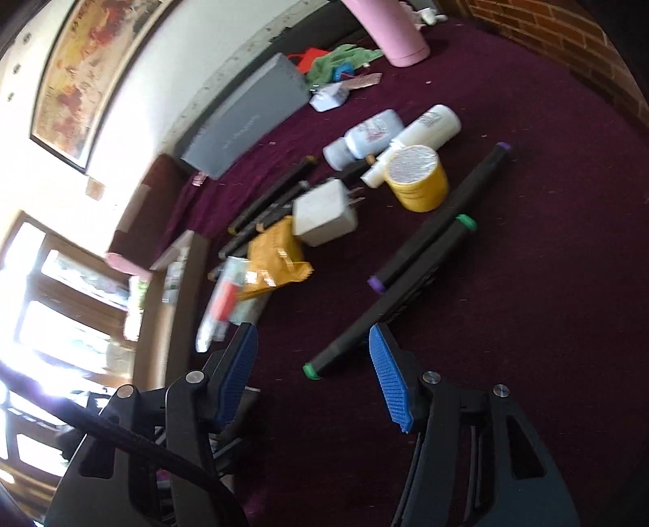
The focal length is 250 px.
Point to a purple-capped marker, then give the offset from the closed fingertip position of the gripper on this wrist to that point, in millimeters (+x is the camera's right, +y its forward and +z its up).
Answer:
(442,215), offset (78, 5, 67)

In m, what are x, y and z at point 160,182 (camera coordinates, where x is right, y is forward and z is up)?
(-1.115, 1.525, 0.613)

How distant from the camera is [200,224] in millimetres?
455

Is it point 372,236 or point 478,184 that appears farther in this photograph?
point 372,236

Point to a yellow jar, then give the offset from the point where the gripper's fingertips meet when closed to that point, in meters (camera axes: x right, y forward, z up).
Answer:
[418,178], offset (0.064, 0.008, 0.090)

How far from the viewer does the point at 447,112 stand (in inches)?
5.83

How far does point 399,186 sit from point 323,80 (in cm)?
36.8

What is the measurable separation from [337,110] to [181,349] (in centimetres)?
38.5

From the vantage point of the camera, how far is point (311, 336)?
0.18 metres

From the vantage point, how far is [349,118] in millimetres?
275

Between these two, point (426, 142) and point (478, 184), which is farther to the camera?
point (426, 142)

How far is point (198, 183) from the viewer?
2.009 feet

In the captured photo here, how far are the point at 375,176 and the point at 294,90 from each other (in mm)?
294

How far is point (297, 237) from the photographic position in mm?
208

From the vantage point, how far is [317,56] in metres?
0.83

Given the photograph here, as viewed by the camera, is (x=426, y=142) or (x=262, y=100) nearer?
(x=426, y=142)

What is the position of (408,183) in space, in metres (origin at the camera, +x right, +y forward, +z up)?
(0.060, 0.141, 0.051)

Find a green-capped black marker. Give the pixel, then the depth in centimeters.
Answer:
(390, 300), 13.7 centimeters

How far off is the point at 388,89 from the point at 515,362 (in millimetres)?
317

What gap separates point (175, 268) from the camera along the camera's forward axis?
0.36 m

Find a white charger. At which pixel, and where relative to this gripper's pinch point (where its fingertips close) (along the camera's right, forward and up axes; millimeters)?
[325, 215], offset (9, 64, 76)
